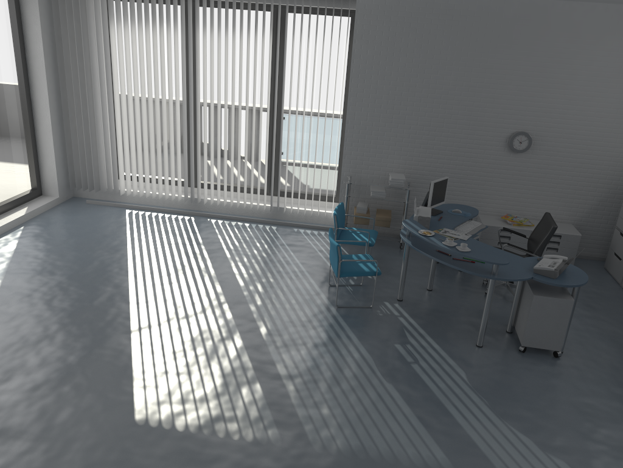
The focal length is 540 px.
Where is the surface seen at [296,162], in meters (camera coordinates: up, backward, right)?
(1.08, -8.14, -0.22)

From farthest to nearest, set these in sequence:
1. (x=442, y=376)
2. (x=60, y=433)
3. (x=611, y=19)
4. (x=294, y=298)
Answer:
(x=611, y=19)
(x=294, y=298)
(x=442, y=376)
(x=60, y=433)

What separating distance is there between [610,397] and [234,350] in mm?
3225

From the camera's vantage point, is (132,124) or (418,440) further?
(132,124)

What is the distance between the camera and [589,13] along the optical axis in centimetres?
639

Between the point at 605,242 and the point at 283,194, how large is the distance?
4571 mm

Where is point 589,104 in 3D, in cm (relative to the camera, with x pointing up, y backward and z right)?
(162, -674, 347)

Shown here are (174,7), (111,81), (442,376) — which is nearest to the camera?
(442,376)

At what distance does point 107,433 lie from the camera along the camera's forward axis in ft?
12.3

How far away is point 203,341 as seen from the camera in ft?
16.1

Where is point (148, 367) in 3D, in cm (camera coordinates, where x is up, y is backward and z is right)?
(-111, -450, -136)

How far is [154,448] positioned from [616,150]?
253 inches

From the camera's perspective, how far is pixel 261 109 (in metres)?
7.45

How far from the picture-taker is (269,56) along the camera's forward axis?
712 centimetres

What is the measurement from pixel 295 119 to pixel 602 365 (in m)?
5.05

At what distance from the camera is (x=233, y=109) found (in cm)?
751

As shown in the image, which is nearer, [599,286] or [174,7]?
[599,286]

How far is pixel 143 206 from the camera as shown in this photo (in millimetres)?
8068

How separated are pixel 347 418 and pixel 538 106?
4839 millimetres

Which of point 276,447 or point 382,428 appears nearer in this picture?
point 276,447

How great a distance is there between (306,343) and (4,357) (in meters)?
2.56

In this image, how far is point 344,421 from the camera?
404 centimetres

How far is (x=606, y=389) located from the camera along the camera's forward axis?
4.63m
